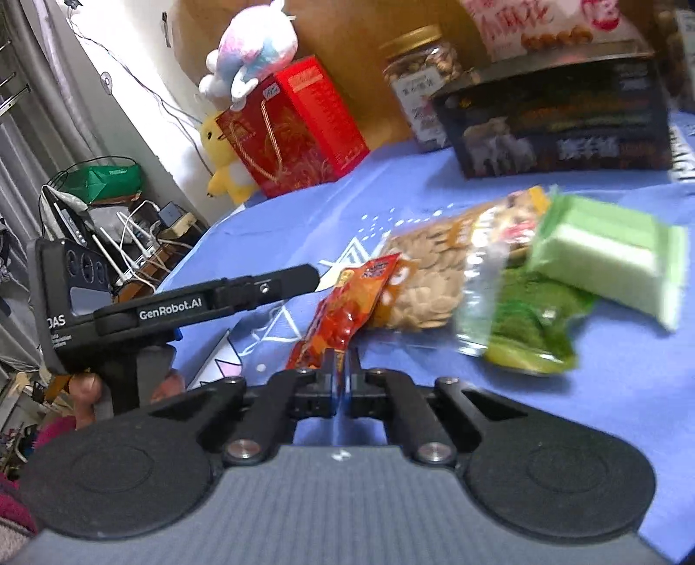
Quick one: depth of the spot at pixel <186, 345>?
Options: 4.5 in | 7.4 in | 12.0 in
12.0 in
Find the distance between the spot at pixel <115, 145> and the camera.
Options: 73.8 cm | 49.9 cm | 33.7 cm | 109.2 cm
73.8 cm
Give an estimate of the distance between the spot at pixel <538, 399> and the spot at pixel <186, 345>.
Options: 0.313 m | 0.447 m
0.313 m
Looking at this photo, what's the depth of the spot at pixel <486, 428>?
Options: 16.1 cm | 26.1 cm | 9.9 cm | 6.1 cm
6.1 cm
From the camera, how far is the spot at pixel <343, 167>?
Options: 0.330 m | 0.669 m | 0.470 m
0.470 m
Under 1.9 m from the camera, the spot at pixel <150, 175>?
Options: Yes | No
Yes
